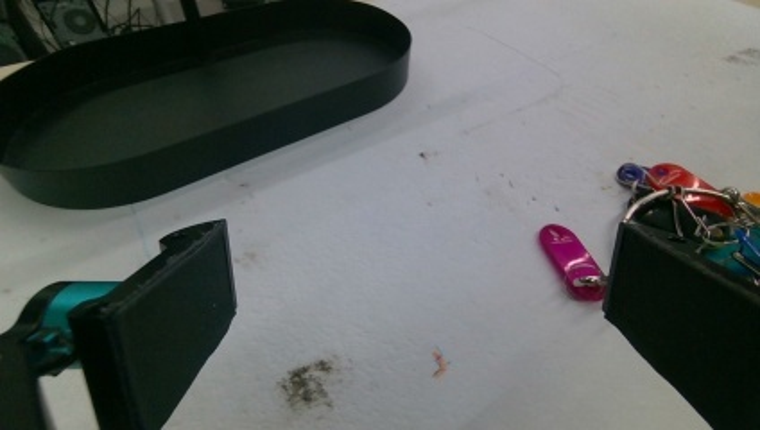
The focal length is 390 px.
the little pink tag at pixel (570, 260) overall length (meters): 0.047
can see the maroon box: False.
